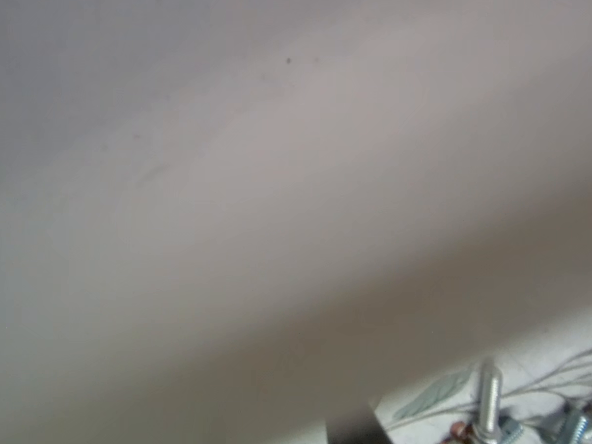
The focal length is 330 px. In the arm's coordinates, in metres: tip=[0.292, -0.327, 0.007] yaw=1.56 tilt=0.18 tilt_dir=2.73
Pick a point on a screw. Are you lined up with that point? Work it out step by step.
Screw: at (486, 427)
Going straight down, the gripper lands at: (284, 385)
Gap right in the image ≈ 0.064 m
Gap up in the image ≈ -0.016 m
Image right, in the arm's axes = (cos(yaw), sin(yaw)) = (cos(1.56), sin(1.56)) = (0.011, 1.000)
Image up, in the arm's axes = (-sin(yaw), cos(yaw)) = (-1.000, 0.011)
Move = gap right · image right + gap up · image up = 0.064 · (0.011, 1.000) + (-0.016) · (-1.000, 0.011) = (0.017, 0.064) m
Target = tip + move = (0.292, -0.327) + (0.017, 0.064) = (0.309, -0.263) m
Distance to move = √(0.017² + 0.064²) = 0.066 m
Lined up (within 0.02 m)? 0.066 ≥ 0.02, so no
